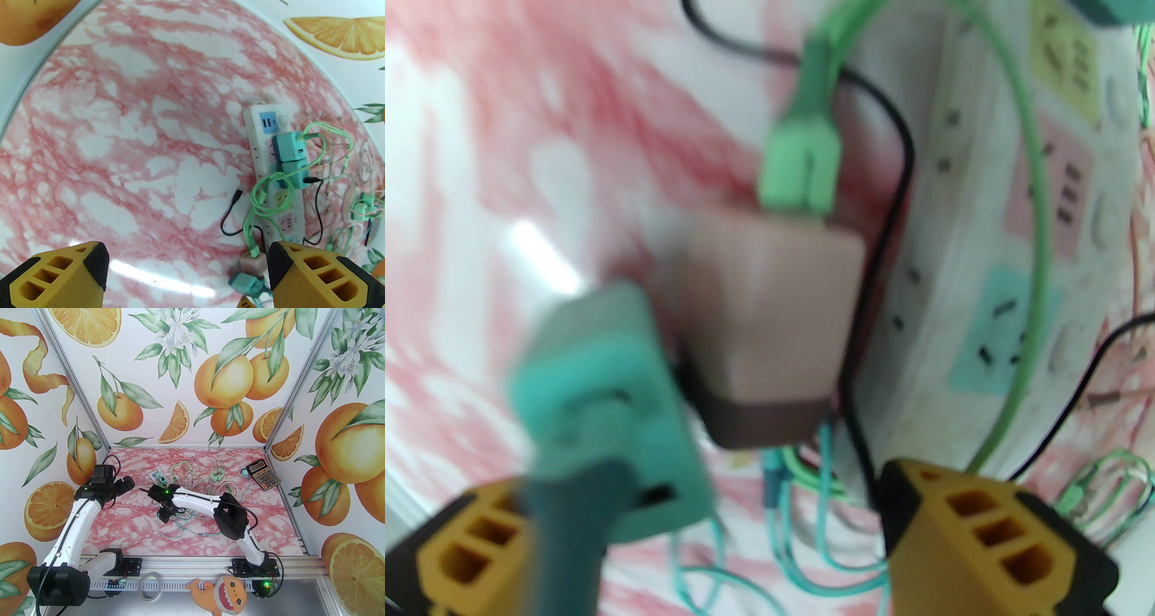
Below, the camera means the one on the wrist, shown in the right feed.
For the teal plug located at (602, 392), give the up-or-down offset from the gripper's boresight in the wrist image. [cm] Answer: up by 4.7 centimeters
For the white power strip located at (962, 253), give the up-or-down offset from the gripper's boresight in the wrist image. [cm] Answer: up by 5.5 centimeters
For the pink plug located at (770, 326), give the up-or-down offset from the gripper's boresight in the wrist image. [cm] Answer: up by 4.8 centimeters
